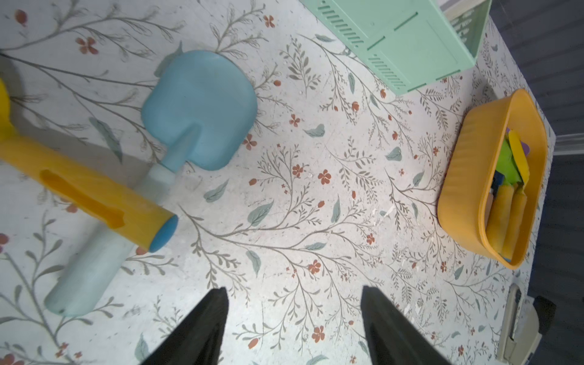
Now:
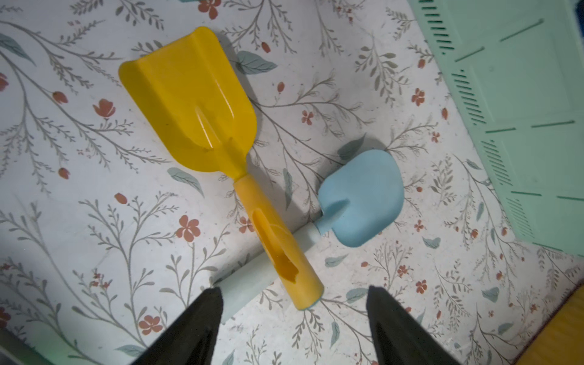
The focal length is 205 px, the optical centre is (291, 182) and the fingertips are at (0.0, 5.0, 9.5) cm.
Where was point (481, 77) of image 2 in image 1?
out of view
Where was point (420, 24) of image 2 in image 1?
out of view
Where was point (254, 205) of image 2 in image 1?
[38, 167]
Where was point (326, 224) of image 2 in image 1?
[174, 157]
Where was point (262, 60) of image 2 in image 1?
out of view
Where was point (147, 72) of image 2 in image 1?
out of view
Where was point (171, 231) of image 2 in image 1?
out of view
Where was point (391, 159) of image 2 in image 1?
[225, 60]
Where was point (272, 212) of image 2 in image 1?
[71, 166]
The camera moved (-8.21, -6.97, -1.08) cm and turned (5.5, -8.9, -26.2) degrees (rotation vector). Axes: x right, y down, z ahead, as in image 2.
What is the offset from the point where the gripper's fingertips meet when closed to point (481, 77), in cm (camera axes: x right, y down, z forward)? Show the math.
Same point in image 1: out of view, so can't triangulate
Estimated depth ≈ 17.9 cm
Right of the camera ≈ 16.6 cm
Down from the camera ≈ -8.7 cm
Offset = (right, down, depth) − fingertips = (16.6, -8.7, 17.9) − (0.0, 5.0, 9.5) = (16.6, -13.7, 8.4) cm
Would closing now pinch that exact spot? no
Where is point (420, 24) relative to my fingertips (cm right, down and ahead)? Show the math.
Same point in image 1: out of view, so can't triangulate
Estimated depth ≈ 19.3 cm
Right of the camera ≈ 12.2 cm
Down from the camera ≈ -14.0 cm
Offset = (right, down, depth) − fingertips = (12.2, -14.0, 19.3) − (0.0, 5.0, 9.5) = (12.2, -19.0, 9.8) cm
Would closing now pinch that exact spot? no
